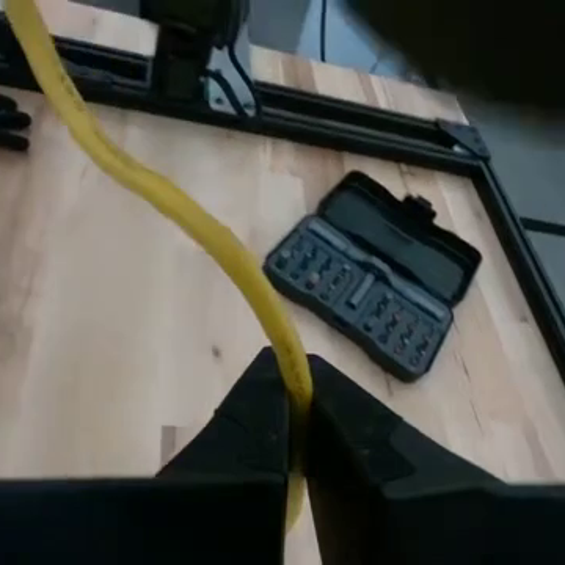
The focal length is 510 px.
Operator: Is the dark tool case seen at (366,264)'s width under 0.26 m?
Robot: Yes.
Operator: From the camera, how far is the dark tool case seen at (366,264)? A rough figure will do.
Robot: About 44 cm.
